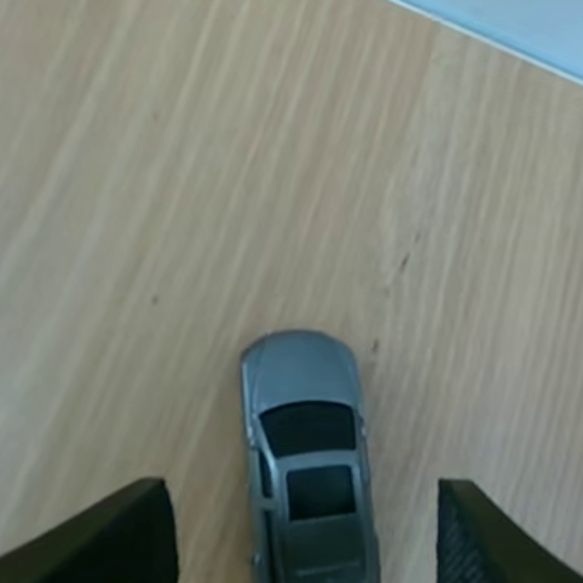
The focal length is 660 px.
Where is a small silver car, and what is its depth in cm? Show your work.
Pixel: (311, 498)
Endpoints: (252, 493), (369, 486)
Span in pixels = √((369 - 252)² + (493 - 486)²) = 117 px
True span ≈ 2.4 cm
Depth = focal length · true span / span in pixels = 660 · 2.4 / 117 = 13.5 cm
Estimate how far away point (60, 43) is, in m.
0.159
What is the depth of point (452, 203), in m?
0.174
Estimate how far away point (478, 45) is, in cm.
18.5
